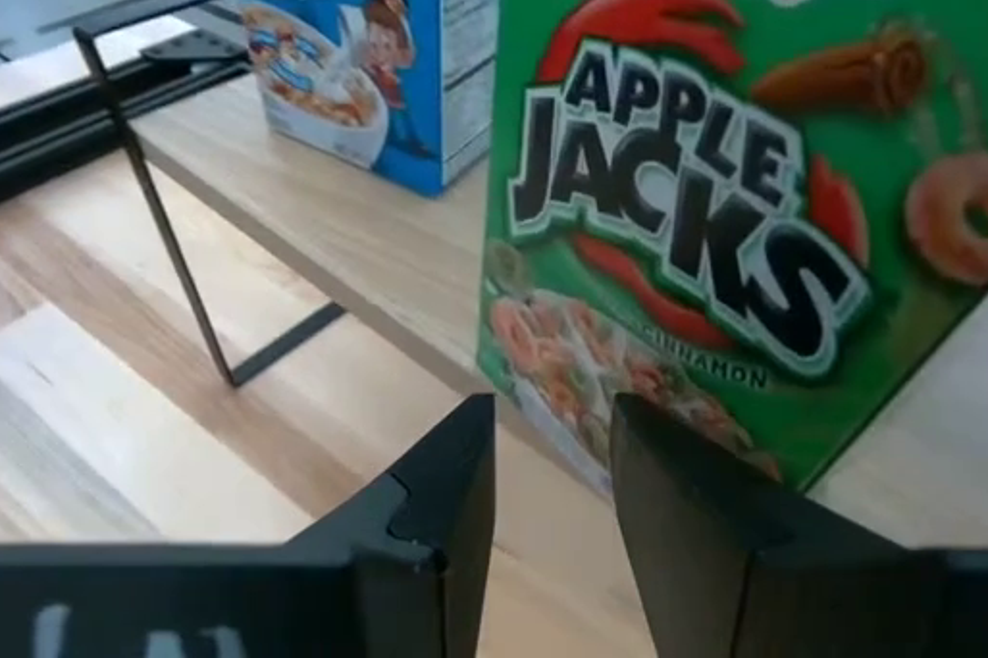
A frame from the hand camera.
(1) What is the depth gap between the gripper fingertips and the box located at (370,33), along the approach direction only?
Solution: 3.4 inches ahead.
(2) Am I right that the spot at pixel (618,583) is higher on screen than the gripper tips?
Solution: No.
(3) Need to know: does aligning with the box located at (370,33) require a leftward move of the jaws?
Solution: Yes
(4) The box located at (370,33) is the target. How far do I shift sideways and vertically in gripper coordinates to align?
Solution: You'd move 1.8 inches left and 2.7 inches up.
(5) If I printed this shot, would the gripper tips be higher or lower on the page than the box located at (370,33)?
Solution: The gripper tips are lower in the shot.
